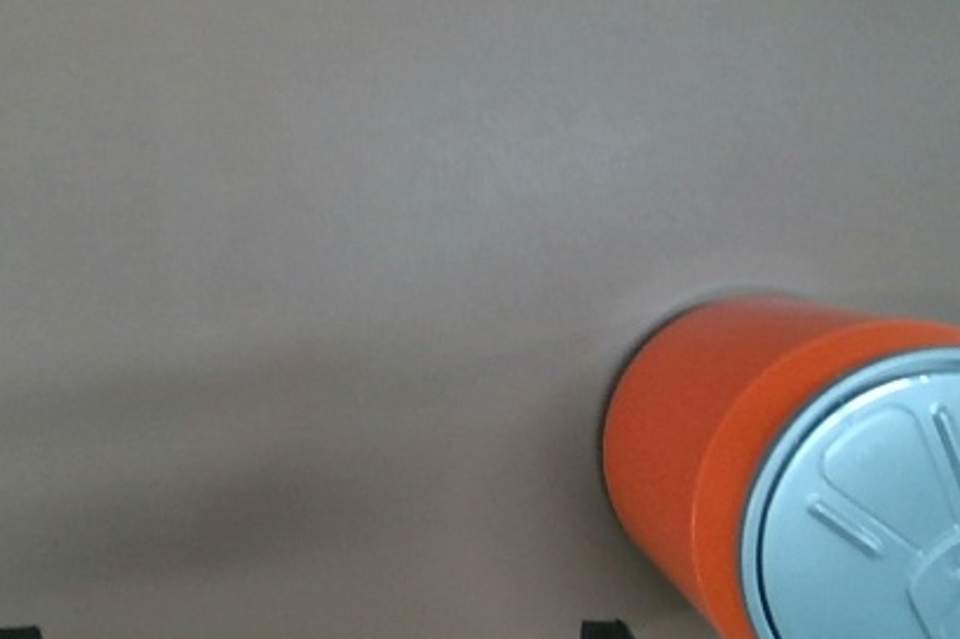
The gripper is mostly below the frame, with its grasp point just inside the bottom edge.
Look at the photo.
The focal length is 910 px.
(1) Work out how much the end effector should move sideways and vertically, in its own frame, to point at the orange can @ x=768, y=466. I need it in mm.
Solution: Right by 168 millimetres, down by 26 millimetres
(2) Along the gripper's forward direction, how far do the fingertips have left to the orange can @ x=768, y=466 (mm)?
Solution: About 190 millimetres
